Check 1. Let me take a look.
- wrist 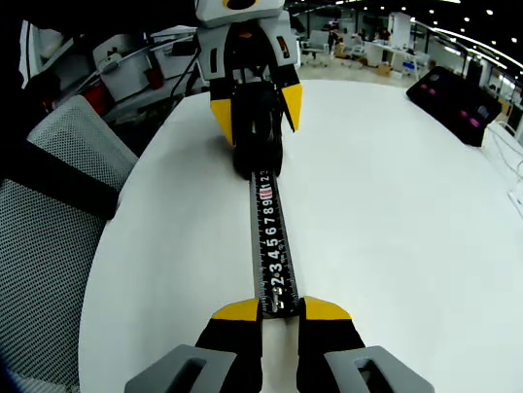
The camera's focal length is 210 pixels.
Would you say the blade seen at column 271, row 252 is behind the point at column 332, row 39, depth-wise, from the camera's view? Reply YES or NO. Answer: NO
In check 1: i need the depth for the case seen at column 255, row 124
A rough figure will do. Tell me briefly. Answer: About 19cm.
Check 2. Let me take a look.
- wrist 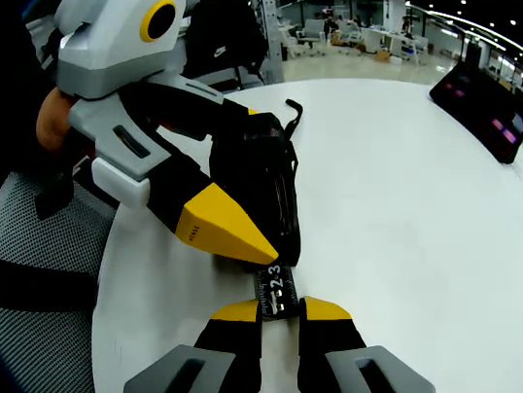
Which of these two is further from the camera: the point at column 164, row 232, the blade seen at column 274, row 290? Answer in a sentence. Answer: The point at column 164, row 232 sits farther back.
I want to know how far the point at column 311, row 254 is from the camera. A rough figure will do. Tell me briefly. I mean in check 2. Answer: About 15cm.
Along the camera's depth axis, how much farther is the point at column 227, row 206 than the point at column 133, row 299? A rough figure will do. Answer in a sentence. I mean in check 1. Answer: The point at column 227, row 206 is farther by 6cm.
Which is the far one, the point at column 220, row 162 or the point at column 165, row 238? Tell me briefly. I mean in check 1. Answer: Farther: the point at column 220, row 162
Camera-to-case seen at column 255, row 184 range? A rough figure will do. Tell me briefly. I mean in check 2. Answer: 11cm.
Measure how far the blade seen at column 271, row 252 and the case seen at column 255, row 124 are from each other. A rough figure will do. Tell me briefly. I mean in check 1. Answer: Around 12cm, point to point.
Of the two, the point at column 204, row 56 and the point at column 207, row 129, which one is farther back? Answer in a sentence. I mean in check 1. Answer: The point at column 207, row 129 is farther.
